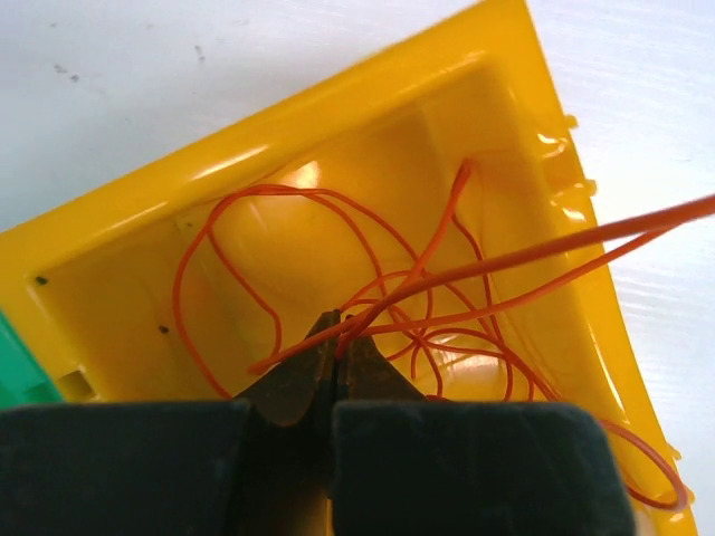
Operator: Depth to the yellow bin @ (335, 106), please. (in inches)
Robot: ~3.3 inches
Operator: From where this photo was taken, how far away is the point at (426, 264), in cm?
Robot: ~16.6 centimeters
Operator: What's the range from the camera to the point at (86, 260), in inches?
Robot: ~3.9 inches
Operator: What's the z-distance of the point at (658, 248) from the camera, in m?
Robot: ~0.170 meters
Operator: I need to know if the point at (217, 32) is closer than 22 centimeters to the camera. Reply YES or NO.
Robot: YES
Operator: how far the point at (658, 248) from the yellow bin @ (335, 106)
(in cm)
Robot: ~15.1 centimeters
